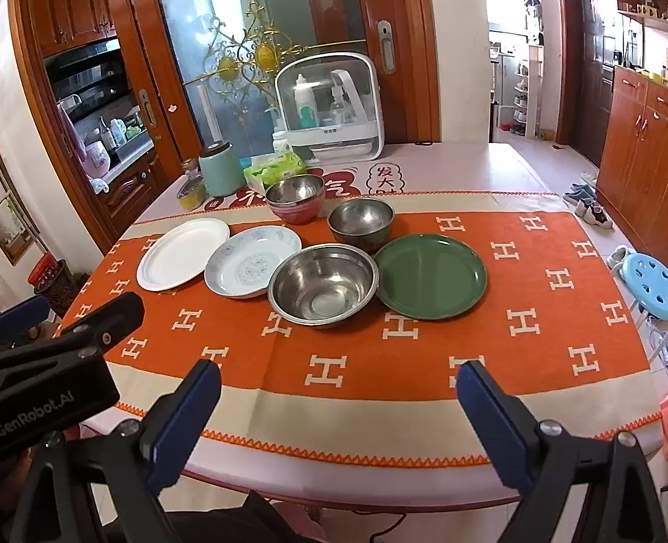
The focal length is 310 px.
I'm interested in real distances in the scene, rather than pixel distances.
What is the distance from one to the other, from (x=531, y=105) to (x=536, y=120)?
0.192 metres

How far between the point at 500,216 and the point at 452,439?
42.9 cm

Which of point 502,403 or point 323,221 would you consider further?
point 323,221

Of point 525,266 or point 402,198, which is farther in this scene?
point 402,198

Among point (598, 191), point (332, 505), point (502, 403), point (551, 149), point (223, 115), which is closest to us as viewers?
point (502, 403)

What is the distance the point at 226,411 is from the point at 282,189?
0.443 m

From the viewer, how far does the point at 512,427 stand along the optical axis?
7.2 cm

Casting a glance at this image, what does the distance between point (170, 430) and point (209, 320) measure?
0.411 meters

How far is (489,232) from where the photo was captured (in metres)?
0.498

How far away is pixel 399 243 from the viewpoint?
489mm

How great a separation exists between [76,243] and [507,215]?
6.320 ft

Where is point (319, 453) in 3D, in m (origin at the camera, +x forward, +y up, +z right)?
(0.288, -0.192, -0.016)

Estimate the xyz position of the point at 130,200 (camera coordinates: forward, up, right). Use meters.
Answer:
(1.512, 0.422, -1.201)

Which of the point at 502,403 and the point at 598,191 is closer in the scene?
the point at 502,403

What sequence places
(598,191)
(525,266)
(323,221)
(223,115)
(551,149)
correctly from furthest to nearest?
1. (551,149)
2. (598,191)
3. (223,115)
4. (323,221)
5. (525,266)

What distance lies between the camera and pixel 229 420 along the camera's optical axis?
1.079ft

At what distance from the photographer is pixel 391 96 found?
2.534 ft

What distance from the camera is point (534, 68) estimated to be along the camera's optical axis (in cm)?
206.7

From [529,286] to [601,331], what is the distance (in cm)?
13.7

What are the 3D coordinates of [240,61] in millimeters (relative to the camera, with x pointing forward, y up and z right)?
(749, 635, -284)

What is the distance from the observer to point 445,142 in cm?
82.2

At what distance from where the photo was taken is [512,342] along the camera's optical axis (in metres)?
0.339

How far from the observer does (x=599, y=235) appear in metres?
1.390
